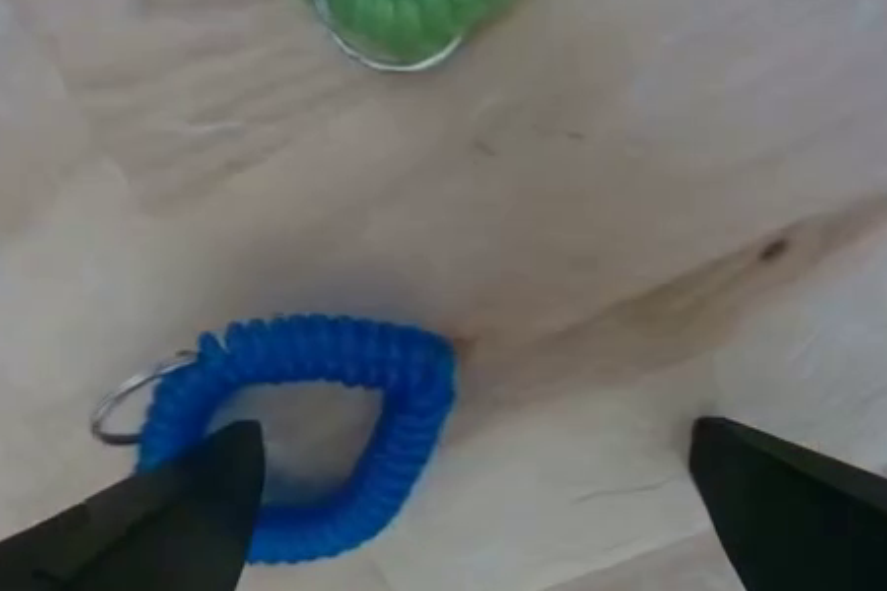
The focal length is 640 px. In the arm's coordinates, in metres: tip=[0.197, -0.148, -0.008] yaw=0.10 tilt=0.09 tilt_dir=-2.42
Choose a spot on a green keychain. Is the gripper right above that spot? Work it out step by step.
Green keychain: at (395, 6)
Where the gripper would land: (474, 425)
Offset right in the picture ~ -0.012 m
Offset up in the picture ~ 0.068 m
Picture right, in the arm's axes = (cos(yaw), sin(yaw)) = (cos(0.10), sin(0.10)) = (0.995, 0.100)
Picture up, in the arm's axes = (-sin(yaw), cos(yaw)) = (-0.100, 0.995)
Move = offset right * picture right + offset up * picture up = -0.012 * (0.995, 0.100) + 0.068 * (-0.100, 0.995) = (-0.019, 0.066) m
New position = tip + move = (0.197, -0.148) + (-0.019, 0.066) = (0.178, -0.082) m
Distance to move = sqrt((-0.019)**2 + 0.066**2) = 0.069 m
Lined up (within 0.02 m)? 0.069 >= 0.02, so no
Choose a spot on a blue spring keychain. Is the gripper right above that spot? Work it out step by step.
Blue spring keychain: at (308, 438)
Where the gripper would land: (474, 425)
Offset right in the picture ~ -0.031 m
Offset up in the picture ~ -0.005 m
Picture right, in the arm's axes = (cos(yaw), sin(yaw)) = (cos(0.10), sin(0.10)) = (0.995, 0.100)
Picture up, in the arm's axes = (-sin(yaw), cos(yaw)) = (-0.100, 0.995)
Move = offset right * picture right + offset up * picture up = -0.031 * (0.995, 0.100) + (-0.005) * (-0.100, 0.995) = (-0.030, -0.008) m
New position = tip + move = (0.197, -0.148) + (-0.030, -0.008) = (0.167, -0.156) m
Distance to move = sqrt((-0.030)**2 + (-0.008)**2) = 0.031 m
Lined up (within 0.02 m)? 0.031 >= 0.02, so no
